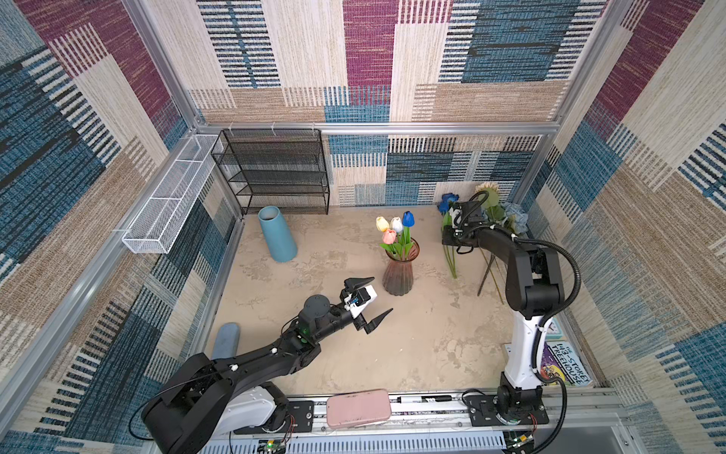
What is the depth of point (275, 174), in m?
1.136
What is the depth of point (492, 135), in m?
1.037
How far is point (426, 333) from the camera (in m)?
0.894
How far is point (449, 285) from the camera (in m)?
1.001
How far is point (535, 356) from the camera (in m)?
0.623
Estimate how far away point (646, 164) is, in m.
0.680
